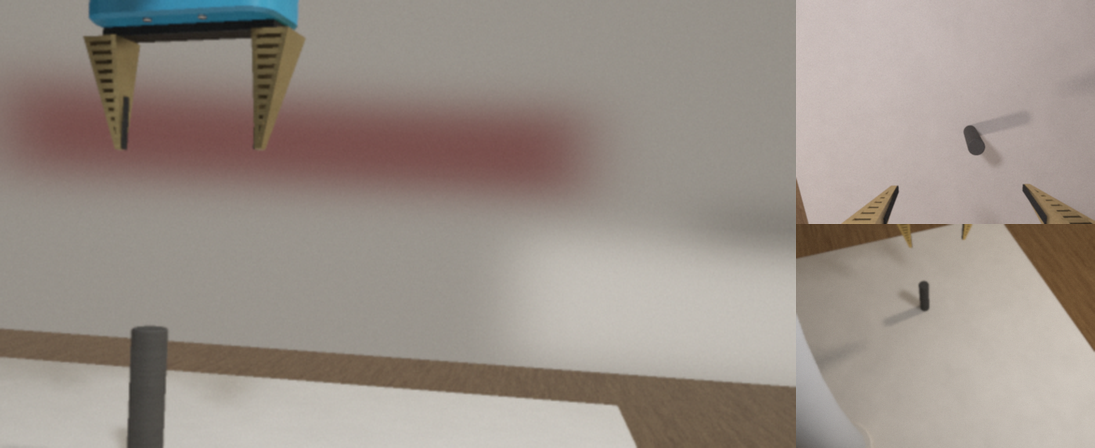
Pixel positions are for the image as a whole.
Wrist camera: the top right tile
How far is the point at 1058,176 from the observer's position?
32.2cm

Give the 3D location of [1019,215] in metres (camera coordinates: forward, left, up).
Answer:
(0.333, -0.123, -0.172)

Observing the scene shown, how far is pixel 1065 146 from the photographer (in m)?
0.31

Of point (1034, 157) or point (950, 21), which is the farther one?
point (1034, 157)

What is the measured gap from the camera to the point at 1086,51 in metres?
0.29

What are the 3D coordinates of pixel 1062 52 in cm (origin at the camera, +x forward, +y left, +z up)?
(29.3, -17.1, 8.7)

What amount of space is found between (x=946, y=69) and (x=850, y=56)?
146mm

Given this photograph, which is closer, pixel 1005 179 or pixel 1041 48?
pixel 1041 48

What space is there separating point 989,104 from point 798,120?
0.30m

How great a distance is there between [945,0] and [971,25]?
0.05 meters

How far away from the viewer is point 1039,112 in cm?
30.7

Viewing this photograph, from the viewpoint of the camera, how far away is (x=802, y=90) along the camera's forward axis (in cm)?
30.9

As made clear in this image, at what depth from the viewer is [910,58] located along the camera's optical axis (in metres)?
0.30

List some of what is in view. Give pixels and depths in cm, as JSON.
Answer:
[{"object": "cylinder", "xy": [973, 140], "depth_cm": 23.6}]

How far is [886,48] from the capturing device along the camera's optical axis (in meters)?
0.30

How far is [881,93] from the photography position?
307 millimetres

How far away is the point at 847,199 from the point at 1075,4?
46.0 cm
